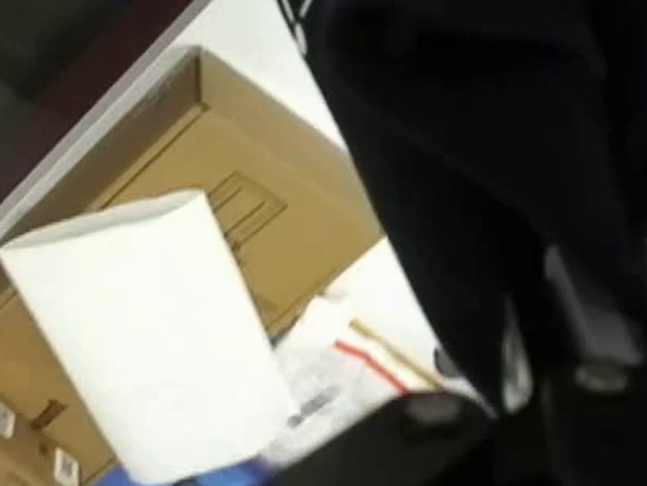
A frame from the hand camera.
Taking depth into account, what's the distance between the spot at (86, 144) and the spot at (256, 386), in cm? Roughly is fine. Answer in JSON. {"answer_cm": 23}
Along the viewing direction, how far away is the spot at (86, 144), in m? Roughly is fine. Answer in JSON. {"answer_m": 0.88}
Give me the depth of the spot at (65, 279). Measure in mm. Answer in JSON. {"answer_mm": 836}
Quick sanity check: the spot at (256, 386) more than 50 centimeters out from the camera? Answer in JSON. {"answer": true}
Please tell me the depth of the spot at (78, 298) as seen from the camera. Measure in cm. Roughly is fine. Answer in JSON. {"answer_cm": 85}
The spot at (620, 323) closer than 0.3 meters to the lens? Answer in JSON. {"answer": true}
